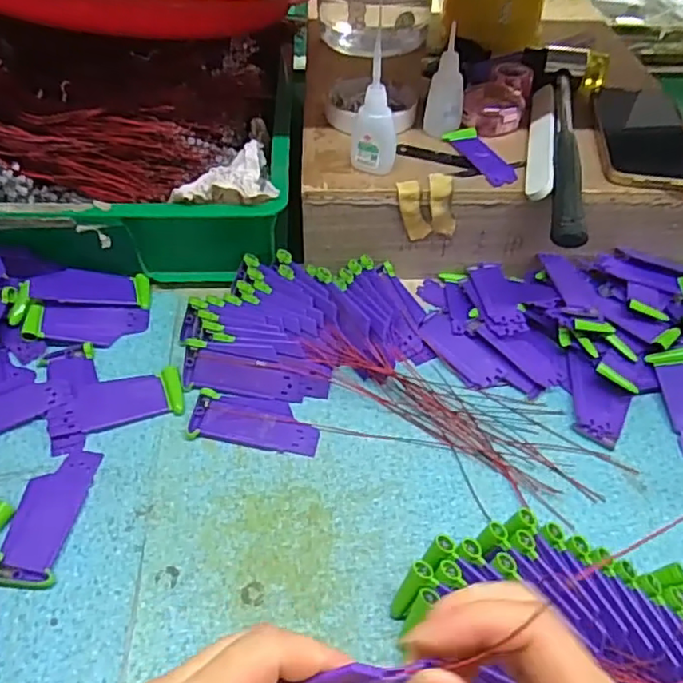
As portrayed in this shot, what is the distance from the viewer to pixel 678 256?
1.718ft

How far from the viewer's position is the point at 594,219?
0.504m

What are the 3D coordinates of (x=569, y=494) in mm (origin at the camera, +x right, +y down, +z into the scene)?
(148, 99, 396)

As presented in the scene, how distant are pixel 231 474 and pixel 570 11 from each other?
68.2 centimetres

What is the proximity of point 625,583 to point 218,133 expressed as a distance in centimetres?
45.6

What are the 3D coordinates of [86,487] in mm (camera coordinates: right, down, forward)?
(-163, 94, 390)

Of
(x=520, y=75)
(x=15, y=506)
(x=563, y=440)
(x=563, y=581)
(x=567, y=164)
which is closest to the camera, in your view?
(x=563, y=581)

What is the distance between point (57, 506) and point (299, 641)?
0.229 meters

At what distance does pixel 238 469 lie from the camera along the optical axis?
402 millimetres

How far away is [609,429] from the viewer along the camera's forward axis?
0.424m

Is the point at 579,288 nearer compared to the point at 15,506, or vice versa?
the point at 15,506

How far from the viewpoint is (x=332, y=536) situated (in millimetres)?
373

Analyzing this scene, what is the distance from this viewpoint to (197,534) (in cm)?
37.2

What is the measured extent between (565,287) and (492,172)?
10.8 cm

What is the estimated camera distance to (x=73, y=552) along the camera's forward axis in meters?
0.362

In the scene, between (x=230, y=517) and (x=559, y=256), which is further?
(x=559, y=256)

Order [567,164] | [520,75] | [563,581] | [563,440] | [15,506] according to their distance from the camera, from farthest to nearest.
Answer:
1. [520,75]
2. [567,164]
3. [563,440]
4. [15,506]
5. [563,581]

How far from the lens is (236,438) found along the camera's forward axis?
1.363ft

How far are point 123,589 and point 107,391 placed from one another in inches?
5.67

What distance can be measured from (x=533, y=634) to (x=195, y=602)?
0.210m

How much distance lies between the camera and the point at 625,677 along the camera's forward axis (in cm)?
30.0

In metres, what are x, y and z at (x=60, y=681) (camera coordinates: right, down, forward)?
(-0.147, 0.177, 0.318)

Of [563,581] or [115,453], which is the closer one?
[563,581]
